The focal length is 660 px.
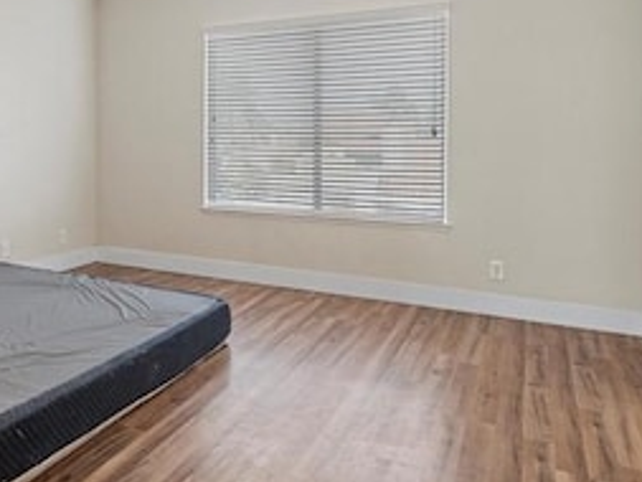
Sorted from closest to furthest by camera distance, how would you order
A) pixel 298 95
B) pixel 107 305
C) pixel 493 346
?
pixel 107 305 → pixel 493 346 → pixel 298 95

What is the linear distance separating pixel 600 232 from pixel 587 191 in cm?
26

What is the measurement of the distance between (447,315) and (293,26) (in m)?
2.38

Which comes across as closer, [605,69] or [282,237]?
[605,69]

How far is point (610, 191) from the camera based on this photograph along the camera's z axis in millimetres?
4755

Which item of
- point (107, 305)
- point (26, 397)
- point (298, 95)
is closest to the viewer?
point (26, 397)

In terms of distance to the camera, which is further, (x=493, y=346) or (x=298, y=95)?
(x=298, y=95)

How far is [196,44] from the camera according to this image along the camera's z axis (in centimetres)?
546

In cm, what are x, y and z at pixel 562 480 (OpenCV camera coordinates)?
(78, 81, 285)

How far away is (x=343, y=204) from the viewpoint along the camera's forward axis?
5374 millimetres

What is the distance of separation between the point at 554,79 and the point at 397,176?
117cm

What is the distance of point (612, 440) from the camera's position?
3247 millimetres

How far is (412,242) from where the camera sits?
5.18 m

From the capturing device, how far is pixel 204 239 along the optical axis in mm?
5700

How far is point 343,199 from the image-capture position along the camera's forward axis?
5368 mm

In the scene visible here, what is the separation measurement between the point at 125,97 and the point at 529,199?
10.8ft

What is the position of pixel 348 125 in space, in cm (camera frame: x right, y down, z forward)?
(17, -90, 526)

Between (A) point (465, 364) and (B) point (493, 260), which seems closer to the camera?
(A) point (465, 364)

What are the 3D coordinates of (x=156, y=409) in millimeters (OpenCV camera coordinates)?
(-767, 758, 3087)

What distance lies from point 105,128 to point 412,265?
2.88 m

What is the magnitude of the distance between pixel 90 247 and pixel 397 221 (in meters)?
2.70

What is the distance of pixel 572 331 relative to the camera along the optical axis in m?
4.84

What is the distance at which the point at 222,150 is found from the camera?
5.64 m
